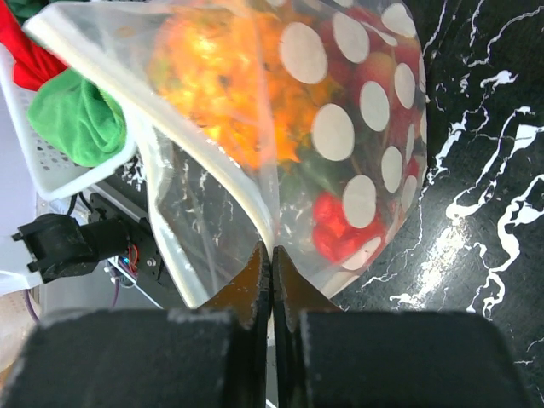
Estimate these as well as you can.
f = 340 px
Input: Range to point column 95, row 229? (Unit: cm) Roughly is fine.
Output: 50 centimeters from the camera.
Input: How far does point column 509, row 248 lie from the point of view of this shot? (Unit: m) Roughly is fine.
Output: Maybe 0.27 meters.
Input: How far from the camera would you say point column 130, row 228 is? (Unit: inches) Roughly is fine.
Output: About 22 inches from the camera.
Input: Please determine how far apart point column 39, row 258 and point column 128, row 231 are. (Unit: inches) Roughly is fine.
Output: Best guess: 6 inches.
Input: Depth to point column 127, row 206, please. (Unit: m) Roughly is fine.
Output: 0.55 meters, roughly.
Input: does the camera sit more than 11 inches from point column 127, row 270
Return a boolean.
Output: true
